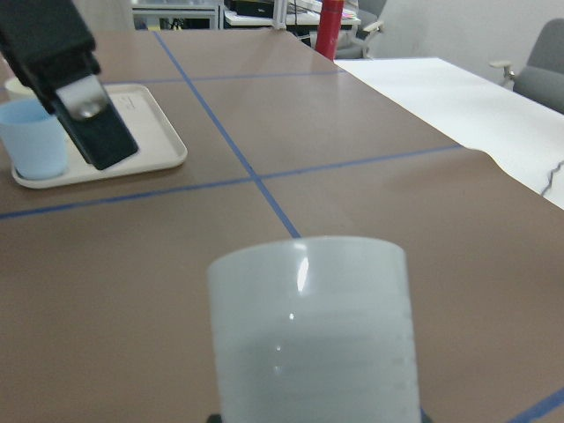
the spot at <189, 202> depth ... 0.460 metres
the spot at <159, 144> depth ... 0.520 metres
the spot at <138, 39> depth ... 0.722 metres
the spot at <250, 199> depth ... 0.478 metres
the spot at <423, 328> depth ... 0.391 metres
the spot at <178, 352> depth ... 0.338 metres
